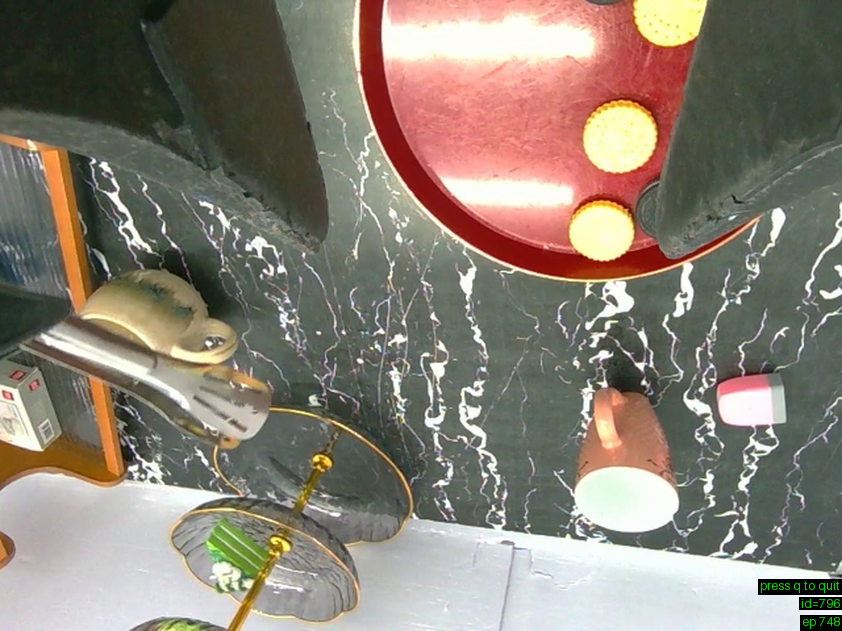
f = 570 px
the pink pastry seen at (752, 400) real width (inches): 2.1
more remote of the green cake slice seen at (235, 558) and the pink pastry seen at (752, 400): green cake slice
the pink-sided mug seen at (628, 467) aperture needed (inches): 2.9
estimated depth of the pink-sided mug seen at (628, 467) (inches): 17.1
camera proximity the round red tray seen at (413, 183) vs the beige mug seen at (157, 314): round red tray
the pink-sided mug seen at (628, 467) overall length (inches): 4.5
